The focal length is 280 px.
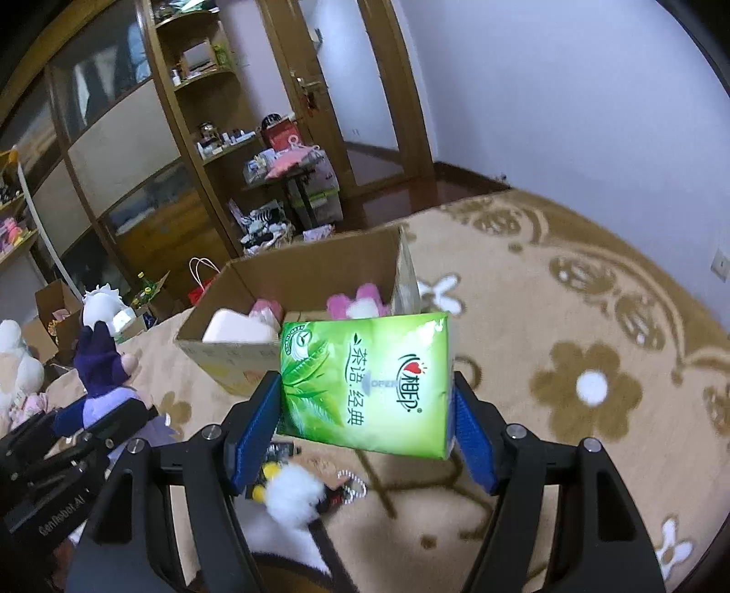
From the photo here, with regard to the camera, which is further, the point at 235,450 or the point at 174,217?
the point at 174,217

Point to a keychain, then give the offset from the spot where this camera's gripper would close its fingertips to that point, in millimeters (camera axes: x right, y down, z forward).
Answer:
[296,495], offset (-54, 111, 46)

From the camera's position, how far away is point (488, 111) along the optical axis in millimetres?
1218

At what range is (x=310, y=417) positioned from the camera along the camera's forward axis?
4.04 inches

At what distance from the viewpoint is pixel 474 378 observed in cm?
24.7

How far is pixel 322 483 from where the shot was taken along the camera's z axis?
0.19 meters

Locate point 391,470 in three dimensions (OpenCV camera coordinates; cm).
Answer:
(2.3, 14.5, 21.2)

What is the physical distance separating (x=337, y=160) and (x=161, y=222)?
1.23 metres

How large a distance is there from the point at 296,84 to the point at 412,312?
6.192 ft

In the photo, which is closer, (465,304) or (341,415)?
(341,415)

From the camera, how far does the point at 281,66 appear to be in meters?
1.29

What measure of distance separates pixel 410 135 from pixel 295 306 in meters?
1.98

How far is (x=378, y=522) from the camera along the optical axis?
18.0cm

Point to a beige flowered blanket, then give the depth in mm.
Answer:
(570, 319), 255 mm

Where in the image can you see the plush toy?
(100, 365)

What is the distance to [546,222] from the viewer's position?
1.363 feet

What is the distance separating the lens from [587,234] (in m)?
0.37

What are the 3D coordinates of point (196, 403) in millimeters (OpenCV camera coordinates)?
(-234, 139, 323)

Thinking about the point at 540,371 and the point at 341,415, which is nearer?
the point at 341,415

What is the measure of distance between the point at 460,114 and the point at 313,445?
194.6 centimetres
